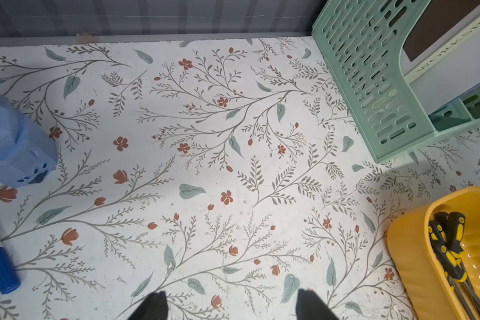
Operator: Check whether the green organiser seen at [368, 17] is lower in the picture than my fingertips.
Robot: No.
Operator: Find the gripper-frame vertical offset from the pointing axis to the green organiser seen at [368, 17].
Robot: Around 13.8cm up, I think.
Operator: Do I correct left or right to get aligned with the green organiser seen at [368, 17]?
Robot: Looks like right.
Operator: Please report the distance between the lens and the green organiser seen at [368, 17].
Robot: Looks like 29.7cm.
